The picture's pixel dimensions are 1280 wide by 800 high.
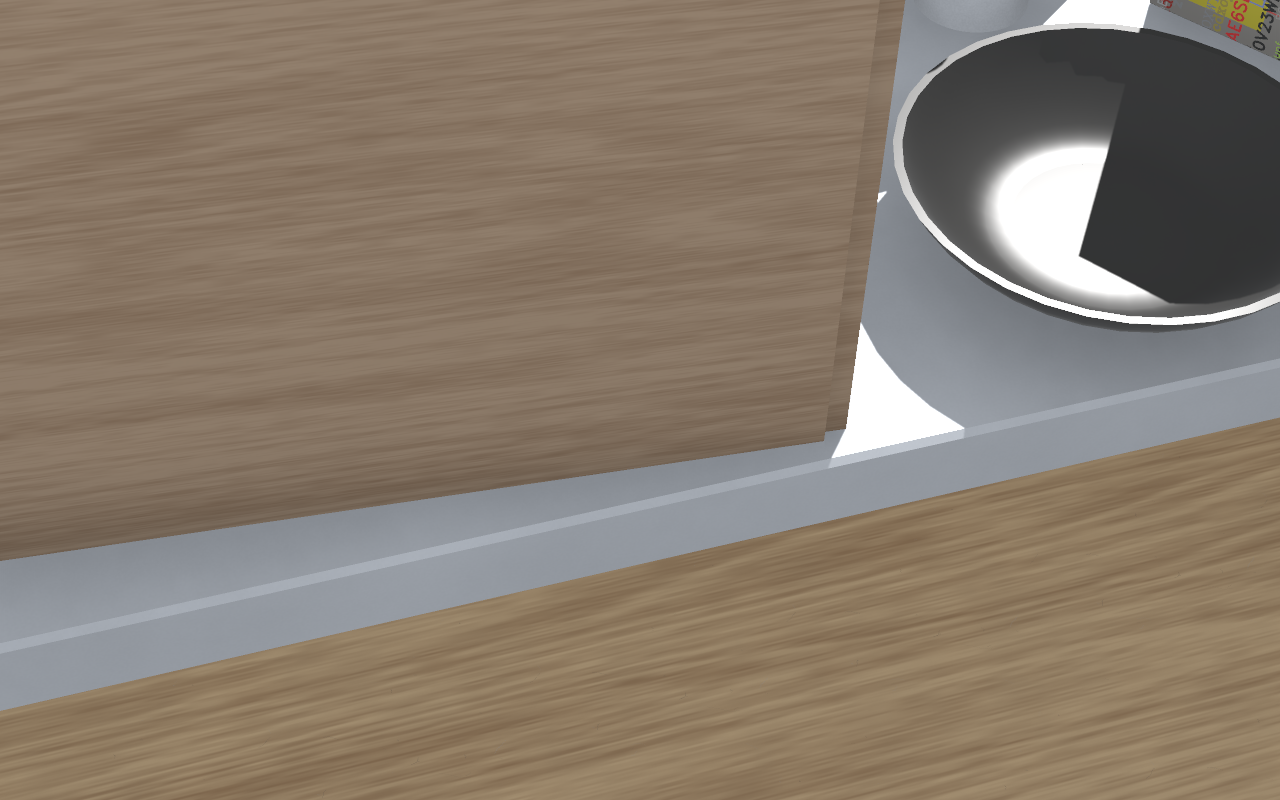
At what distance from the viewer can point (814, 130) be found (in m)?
0.499

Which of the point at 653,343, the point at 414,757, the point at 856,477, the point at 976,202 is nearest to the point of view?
the point at 653,343

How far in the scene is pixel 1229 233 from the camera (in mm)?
649

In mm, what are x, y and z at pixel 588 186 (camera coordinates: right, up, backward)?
(-13, 54, -498)

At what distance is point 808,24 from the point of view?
0.474m

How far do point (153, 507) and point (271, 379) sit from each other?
0.195 ft

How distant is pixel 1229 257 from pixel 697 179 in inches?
8.84

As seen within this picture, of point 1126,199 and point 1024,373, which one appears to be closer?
point 1024,373

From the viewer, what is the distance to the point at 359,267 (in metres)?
0.503

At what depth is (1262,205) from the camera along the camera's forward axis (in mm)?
650

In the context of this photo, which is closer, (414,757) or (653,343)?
(653,343)

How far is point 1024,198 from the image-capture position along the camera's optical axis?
660mm

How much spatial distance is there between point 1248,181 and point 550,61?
295 millimetres

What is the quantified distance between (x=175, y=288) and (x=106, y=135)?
0.169 ft

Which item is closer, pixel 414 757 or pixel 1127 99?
pixel 1127 99

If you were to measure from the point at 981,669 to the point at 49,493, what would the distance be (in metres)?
0.961

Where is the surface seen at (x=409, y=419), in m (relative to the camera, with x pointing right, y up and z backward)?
(-0.064, -0.005, -0.548)

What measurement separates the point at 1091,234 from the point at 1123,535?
0.873 metres

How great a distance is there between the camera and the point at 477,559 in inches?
22.43

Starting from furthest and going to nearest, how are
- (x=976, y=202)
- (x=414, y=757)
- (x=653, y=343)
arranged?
(x=414, y=757) > (x=976, y=202) > (x=653, y=343)

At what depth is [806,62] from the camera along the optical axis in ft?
1.582

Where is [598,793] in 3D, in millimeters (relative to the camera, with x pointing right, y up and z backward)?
(-28, -265, -1325)

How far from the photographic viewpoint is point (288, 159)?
47.2 centimetres
